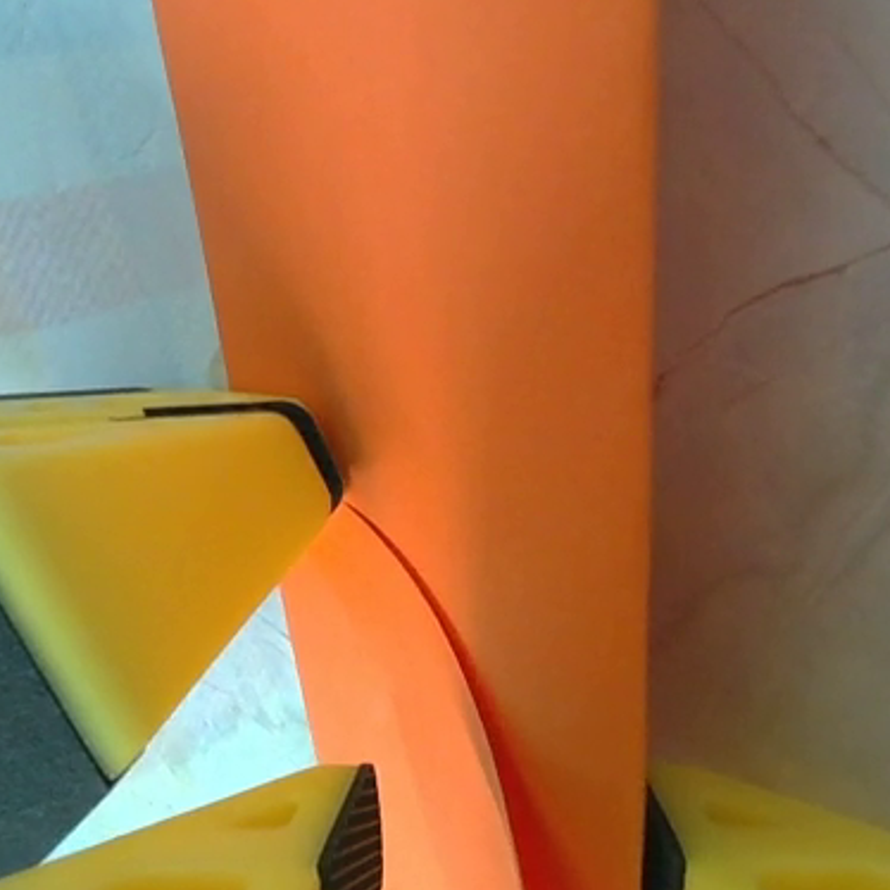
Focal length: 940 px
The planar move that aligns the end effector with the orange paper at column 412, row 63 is 0.8 cm left and 6.7 cm up.
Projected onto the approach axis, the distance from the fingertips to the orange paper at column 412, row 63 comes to 2.5 cm.
